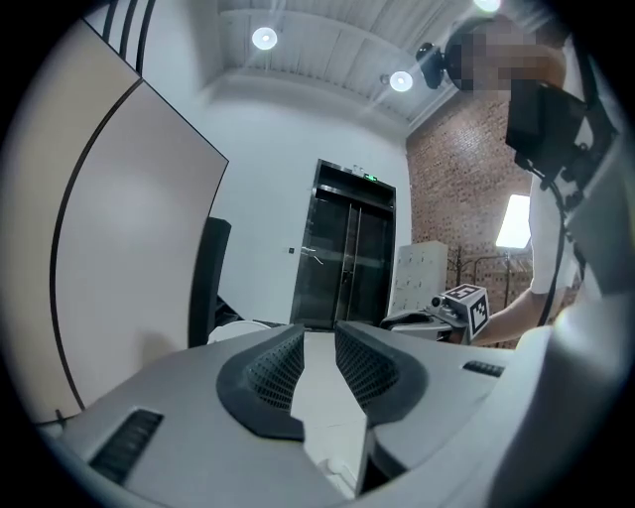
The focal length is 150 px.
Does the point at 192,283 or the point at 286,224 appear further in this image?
the point at 286,224

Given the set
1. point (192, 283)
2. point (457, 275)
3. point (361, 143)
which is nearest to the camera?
point (192, 283)

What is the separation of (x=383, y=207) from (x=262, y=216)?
2452mm

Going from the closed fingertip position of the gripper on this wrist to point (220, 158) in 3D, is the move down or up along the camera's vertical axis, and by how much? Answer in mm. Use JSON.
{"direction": "up", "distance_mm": 791}

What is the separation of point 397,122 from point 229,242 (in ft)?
18.13

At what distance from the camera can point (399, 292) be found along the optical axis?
2.73 meters

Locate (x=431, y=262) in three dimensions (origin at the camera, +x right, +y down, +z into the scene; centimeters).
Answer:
(189.5, 19.7, 218.2)

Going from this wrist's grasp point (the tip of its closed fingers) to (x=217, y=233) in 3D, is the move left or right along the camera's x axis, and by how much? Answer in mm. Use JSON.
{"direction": "left", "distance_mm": 744}

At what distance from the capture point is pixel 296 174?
8.649 feet

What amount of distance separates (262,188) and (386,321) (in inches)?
109.28

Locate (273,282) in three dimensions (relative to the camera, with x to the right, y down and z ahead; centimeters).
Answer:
(-74.3, 51.6, 236.6)

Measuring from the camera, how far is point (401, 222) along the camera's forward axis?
3.14m

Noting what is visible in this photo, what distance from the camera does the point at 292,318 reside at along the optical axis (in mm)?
2357

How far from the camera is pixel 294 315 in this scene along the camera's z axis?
7.780 feet

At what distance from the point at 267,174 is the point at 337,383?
10.582 ft

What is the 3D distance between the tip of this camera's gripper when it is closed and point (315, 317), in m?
2.76

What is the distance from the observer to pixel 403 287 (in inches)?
104.76

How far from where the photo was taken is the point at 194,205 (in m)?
0.84

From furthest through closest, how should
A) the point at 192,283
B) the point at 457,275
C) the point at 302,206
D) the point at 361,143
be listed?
the point at 361,143 → the point at 302,206 → the point at 457,275 → the point at 192,283

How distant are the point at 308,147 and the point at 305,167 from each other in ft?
1.73

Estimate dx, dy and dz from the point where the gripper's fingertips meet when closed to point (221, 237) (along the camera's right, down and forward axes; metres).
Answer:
(-0.718, -0.150, 0.874)

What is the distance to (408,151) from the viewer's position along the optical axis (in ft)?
11.46

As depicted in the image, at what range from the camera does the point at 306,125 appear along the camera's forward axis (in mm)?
2793

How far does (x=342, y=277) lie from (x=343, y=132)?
11.049 ft

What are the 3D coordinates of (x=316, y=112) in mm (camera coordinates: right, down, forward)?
(-67, -3402, 2903)

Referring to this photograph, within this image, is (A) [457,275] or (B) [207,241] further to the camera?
(A) [457,275]

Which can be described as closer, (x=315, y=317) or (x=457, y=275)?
(x=457, y=275)
